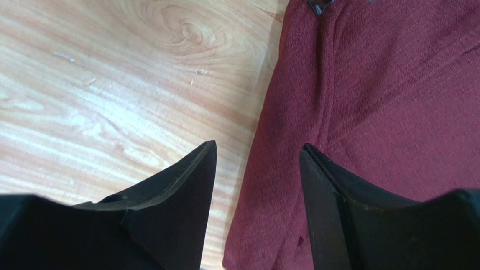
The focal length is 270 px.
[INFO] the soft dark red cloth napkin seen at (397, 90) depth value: 7.8 inches
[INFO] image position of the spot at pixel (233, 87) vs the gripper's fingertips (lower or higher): higher
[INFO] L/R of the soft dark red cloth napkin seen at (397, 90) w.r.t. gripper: right
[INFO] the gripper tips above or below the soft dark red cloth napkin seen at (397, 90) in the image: below
